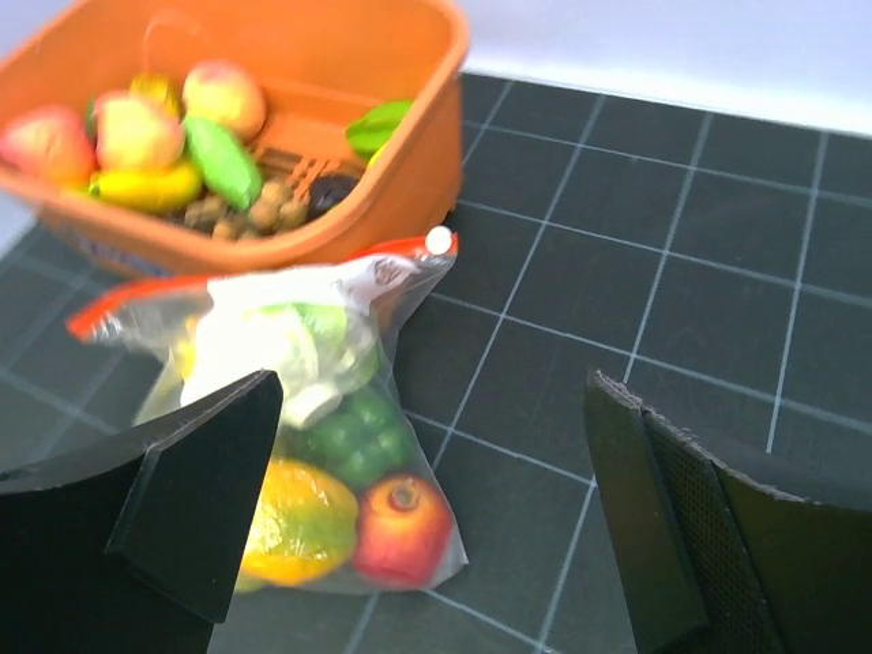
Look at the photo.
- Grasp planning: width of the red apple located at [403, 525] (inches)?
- 2.1 in
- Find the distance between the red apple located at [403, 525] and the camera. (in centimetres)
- 30.1 cm
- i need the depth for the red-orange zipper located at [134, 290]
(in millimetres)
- 346 mm
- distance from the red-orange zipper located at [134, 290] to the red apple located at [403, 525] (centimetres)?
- 22.9 cm
